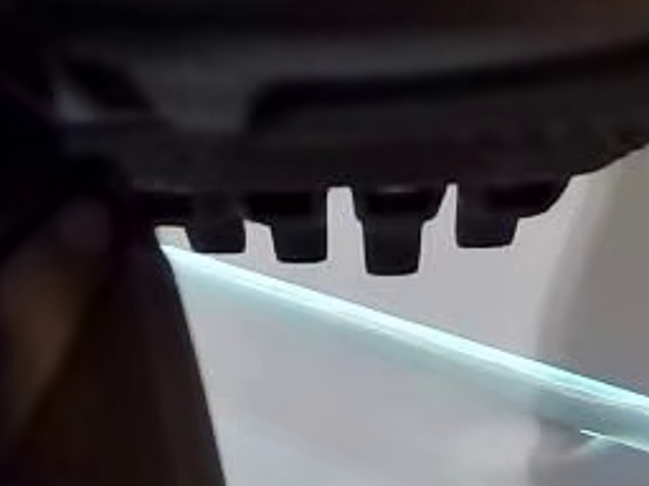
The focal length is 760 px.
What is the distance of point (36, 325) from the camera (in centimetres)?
5.1

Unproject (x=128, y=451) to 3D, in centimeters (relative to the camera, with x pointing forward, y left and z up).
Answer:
(5.7, 1.5, -1.6)

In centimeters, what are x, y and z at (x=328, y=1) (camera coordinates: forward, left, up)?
(5.0, 0.0, 1.5)

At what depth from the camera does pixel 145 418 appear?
5.9 centimetres

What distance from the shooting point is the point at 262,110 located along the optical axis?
0.180ft

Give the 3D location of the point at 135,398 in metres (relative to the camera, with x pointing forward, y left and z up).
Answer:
(0.058, 0.015, -0.012)

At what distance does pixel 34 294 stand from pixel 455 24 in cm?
3.3

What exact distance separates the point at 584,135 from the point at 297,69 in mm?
23

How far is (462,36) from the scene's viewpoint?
0.05 meters

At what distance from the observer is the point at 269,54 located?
0.170 ft

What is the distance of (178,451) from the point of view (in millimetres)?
62

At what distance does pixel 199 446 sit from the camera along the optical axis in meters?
0.07

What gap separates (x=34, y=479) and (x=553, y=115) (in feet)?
0.15

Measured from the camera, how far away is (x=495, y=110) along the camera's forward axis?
56mm

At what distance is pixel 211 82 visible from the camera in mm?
53
